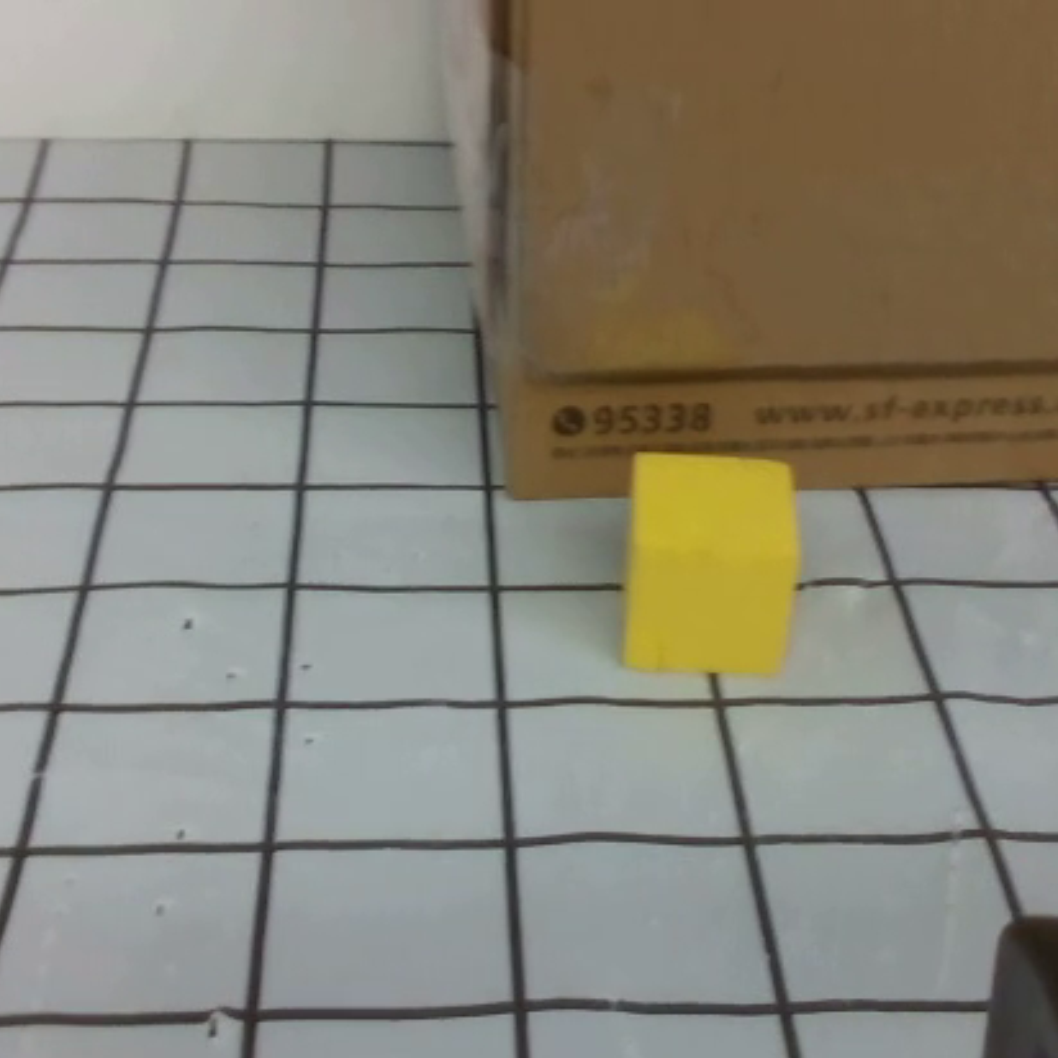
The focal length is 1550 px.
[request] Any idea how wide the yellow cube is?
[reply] approximately 3.7 centimeters
